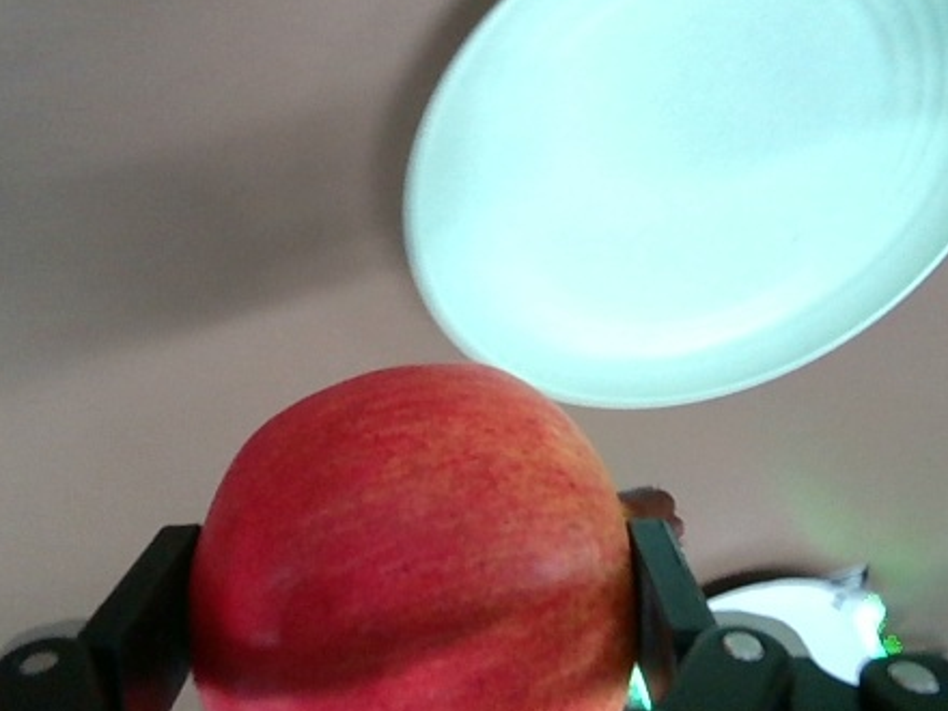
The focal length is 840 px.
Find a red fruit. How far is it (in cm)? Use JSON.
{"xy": [414, 574], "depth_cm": 12.0}
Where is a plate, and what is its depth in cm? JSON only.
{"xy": [731, 121], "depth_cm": 30.7}
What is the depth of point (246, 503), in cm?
13.4
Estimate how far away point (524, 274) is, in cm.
33.2
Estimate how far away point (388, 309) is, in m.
0.349
